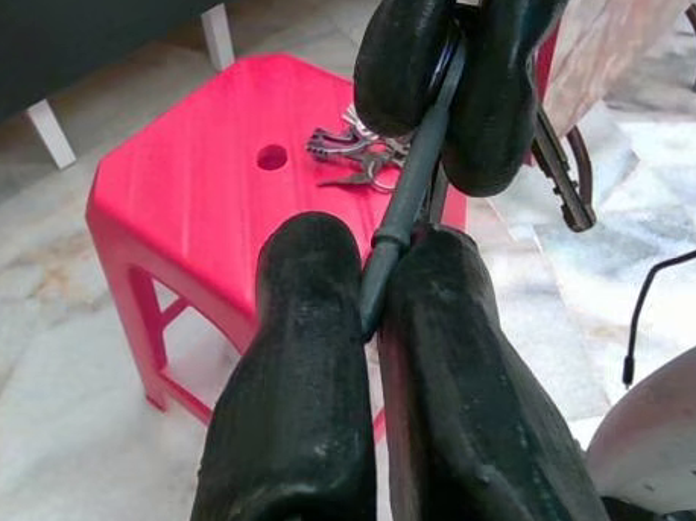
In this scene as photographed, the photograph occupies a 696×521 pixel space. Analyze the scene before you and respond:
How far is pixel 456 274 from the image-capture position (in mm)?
86

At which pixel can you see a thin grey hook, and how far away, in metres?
[403, 195], 0.100 metres

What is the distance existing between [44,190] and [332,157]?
2.768 feet

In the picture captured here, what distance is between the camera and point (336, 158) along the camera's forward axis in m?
0.532

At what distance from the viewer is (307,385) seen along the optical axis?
64 millimetres

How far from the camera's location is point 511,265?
101.6 centimetres

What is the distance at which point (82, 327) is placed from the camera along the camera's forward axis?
97.1 centimetres

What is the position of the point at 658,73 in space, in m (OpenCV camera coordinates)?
(0.654, -0.396, 1.303)

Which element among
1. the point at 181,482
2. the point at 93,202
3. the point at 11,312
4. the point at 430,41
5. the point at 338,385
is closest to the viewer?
the point at 338,385

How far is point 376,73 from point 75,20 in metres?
0.938

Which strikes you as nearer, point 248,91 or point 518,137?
point 518,137

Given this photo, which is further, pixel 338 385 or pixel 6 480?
pixel 6 480

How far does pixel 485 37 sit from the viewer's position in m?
0.104

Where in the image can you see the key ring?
(458, 40)

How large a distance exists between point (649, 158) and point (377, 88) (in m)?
1.202

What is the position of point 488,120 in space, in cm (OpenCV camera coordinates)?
(2.4, -2.4, 10.6)

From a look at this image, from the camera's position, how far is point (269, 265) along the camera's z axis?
89 mm

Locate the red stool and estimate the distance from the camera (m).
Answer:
(208,189), 0.536 m

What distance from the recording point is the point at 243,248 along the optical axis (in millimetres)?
493
